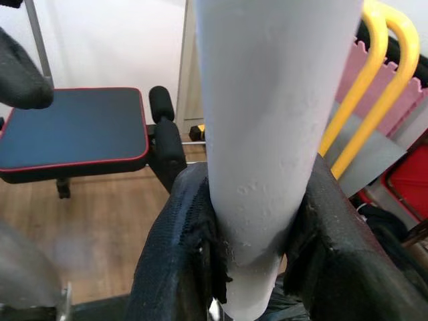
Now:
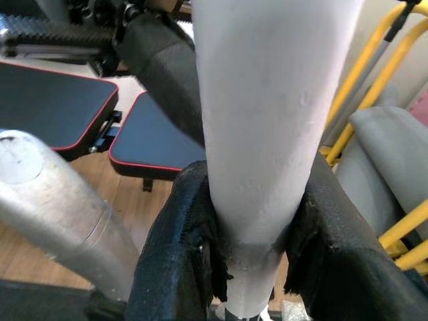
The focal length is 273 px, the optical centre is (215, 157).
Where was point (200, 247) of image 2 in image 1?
on the gripper
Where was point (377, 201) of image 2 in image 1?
hidden
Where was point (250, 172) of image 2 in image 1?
moved
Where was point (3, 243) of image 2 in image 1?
out of view
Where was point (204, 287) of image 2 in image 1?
on the gripper
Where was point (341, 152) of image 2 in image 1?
hidden
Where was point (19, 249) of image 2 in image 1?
out of view
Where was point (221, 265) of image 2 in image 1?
on the gripper
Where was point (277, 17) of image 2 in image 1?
out of view
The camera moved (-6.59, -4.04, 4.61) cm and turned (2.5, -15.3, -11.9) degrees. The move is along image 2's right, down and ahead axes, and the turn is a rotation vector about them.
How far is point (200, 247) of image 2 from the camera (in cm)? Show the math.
Same point in image 1: it moves with the camera, so can't triangulate
Depth by eye: about 5.8 cm
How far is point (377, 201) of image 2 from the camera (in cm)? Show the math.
Same point in image 1: hidden, so can't triangulate
Depth by eye: about 92.4 cm
